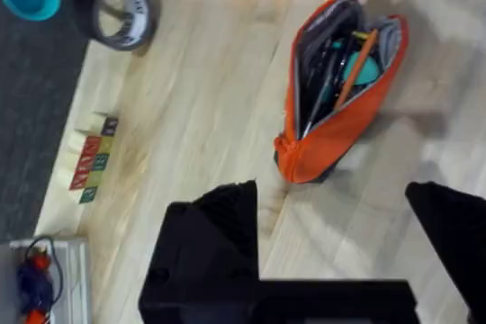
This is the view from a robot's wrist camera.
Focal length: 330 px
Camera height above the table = 450 mm
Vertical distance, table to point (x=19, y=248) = 45 mm
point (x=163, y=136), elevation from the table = 0 mm
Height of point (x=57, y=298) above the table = 43 mm
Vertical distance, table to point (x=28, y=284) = 51 mm
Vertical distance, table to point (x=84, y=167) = 42 mm
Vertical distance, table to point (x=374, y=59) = 25 mm
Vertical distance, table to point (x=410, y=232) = 0 mm
